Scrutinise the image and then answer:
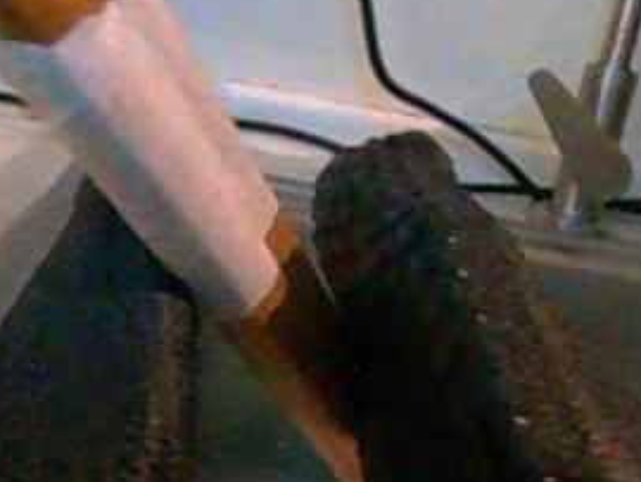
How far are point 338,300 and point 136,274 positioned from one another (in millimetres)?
26

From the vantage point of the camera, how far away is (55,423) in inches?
2.44

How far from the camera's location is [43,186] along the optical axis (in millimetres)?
408

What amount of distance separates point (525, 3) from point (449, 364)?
0.484 m

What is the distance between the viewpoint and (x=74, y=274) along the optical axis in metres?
0.073

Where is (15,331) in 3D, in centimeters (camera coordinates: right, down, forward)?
(-2.3, 0.7, 7.0)

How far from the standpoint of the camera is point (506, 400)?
0.066m

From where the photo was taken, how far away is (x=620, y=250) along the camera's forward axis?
1.655 ft

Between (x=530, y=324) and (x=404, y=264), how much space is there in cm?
1.2

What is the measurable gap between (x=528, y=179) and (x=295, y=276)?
473mm

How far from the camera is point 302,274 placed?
0.083 meters

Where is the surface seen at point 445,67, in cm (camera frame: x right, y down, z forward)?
(6.9, -9.8, 53.3)

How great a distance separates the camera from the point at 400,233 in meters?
0.082

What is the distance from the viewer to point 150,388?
6.3cm

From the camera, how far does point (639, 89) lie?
55.7 cm

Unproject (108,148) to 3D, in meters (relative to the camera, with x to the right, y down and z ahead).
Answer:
(-0.014, -0.006, 0.062)
